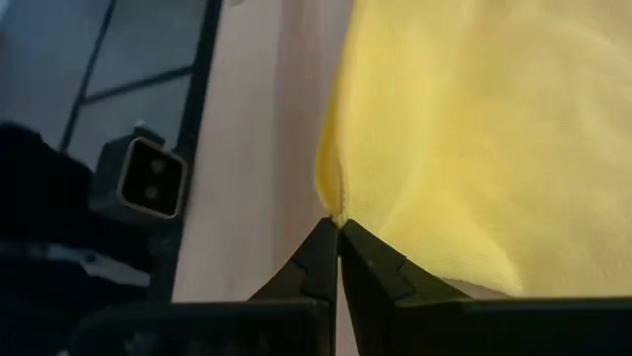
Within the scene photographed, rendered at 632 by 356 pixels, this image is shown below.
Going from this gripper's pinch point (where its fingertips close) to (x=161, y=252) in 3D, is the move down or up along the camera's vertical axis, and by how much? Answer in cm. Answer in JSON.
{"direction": "down", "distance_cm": 3.3}

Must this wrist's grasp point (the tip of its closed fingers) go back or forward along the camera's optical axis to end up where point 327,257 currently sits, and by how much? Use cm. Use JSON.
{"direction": "back", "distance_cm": 3.4}

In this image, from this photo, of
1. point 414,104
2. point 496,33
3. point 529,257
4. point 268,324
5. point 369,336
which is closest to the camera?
point 268,324

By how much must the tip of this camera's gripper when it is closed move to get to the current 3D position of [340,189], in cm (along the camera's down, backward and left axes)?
(-1.3, -2.4, 0.0)

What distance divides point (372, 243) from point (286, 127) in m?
0.151

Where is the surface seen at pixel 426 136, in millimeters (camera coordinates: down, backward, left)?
(-20, -164, -57)

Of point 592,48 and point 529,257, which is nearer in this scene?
point 529,257

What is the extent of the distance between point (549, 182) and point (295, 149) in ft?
0.455

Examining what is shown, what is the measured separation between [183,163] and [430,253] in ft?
0.554

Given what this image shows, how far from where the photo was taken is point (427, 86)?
17.1cm

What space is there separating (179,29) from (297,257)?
32.0 cm

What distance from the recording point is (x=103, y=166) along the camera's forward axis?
0.192m

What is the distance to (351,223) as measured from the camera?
0.326 feet

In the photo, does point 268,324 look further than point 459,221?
No

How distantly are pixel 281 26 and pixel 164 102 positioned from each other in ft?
0.393

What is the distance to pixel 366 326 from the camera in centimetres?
7.7

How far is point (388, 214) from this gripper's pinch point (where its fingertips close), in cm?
4.6

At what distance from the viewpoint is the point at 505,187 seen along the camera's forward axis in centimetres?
15.3

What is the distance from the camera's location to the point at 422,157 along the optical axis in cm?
16.0

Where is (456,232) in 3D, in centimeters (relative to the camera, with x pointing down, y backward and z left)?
(2.6, -14.7, -6.5)

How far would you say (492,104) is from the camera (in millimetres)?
171

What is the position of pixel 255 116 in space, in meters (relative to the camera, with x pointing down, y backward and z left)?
(-0.045, -0.236, 0.043)

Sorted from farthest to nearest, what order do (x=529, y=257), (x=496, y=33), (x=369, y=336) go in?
(x=496, y=33) > (x=529, y=257) > (x=369, y=336)

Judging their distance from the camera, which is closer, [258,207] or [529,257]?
[529,257]

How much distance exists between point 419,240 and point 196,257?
140mm

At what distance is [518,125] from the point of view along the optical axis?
0.163 metres

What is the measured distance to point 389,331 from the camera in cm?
6.2
